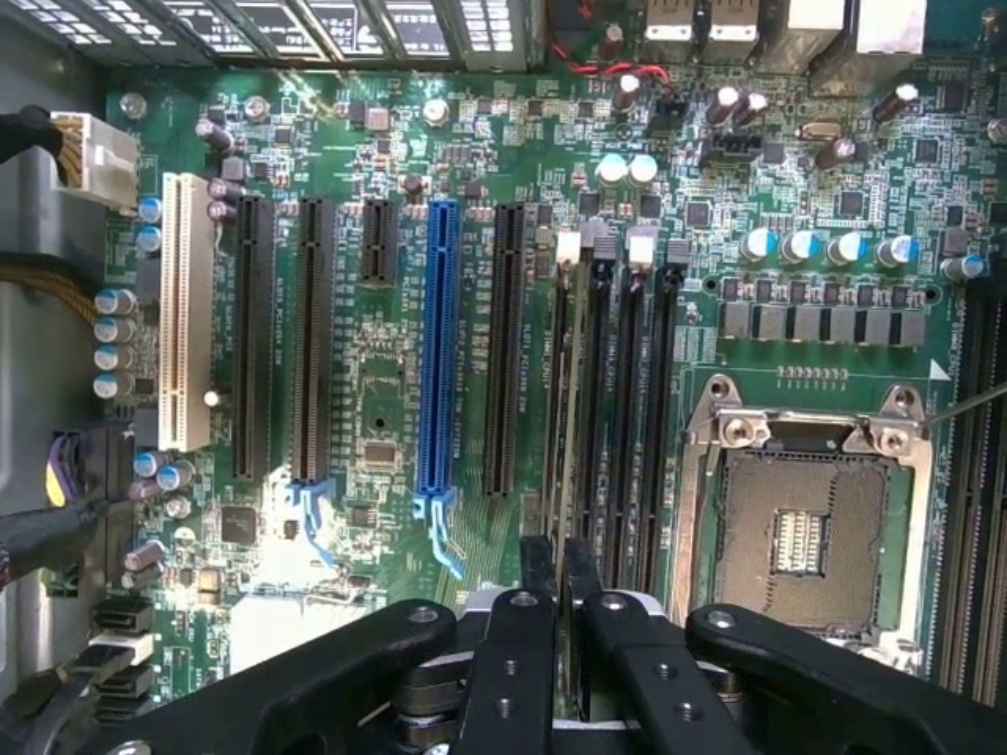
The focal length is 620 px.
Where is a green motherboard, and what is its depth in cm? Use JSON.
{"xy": [812, 337], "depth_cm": 18.6}
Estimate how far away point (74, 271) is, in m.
0.195
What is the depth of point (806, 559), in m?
0.193
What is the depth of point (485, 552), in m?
0.201
